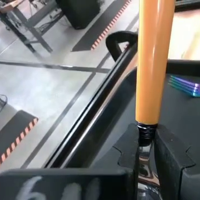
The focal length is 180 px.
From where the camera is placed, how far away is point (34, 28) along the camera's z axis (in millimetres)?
3135

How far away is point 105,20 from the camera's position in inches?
117.21

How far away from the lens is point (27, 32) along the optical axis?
3.70 m

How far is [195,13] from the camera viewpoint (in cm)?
41.9

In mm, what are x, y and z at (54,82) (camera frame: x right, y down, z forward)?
(-581, -220, 2472)

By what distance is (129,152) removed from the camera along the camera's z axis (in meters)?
0.07

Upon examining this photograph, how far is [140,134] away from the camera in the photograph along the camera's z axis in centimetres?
10.2

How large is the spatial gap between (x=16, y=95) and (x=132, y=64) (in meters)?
2.66

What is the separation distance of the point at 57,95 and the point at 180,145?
2.21 m

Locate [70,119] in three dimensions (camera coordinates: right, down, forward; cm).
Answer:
(-27.9, 18.6, 181.8)

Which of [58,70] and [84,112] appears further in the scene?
[58,70]

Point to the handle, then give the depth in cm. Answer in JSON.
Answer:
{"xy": [155, 61], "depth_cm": 8.7}

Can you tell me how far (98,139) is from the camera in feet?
1.05

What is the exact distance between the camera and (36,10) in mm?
3381

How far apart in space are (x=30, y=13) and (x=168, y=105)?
354.0cm

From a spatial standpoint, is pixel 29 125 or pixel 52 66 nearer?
pixel 29 125

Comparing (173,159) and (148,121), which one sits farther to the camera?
(148,121)

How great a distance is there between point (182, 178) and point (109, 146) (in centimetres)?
24.6
